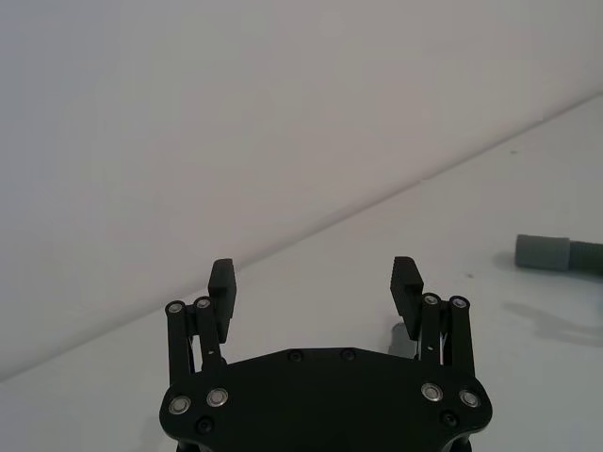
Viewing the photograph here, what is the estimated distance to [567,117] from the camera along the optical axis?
0.67 meters

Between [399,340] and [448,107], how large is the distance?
0.36m

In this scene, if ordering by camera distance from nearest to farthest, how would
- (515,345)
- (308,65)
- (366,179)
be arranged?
(515,345)
(308,65)
(366,179)

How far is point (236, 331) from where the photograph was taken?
304 millimetres

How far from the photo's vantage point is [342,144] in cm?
43.1

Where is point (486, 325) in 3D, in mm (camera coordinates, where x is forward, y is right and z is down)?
(291, 147, 78)

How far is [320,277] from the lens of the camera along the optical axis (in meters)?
0.36

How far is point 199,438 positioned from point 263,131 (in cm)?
30.6

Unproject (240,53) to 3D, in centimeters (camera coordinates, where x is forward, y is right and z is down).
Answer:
(31.0, -5.0, -14.7)

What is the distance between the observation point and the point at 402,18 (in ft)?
1.33

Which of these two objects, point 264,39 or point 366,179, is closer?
point 264,39

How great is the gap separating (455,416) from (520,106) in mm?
640

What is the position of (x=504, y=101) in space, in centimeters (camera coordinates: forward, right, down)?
(56.5, 31.3, -19.4)

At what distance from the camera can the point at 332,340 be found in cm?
29.1

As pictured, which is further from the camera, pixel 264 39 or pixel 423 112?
pixel 423 112

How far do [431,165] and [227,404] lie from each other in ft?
1.65

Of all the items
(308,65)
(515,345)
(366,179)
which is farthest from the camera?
(366,179)

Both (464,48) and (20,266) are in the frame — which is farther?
(464,48)

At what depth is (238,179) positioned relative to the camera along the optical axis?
1.183 ft

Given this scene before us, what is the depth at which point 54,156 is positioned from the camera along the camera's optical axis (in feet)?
0.85

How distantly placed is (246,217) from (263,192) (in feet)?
0.10

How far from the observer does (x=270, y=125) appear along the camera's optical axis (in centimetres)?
35.8

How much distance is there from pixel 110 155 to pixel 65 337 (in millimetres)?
159
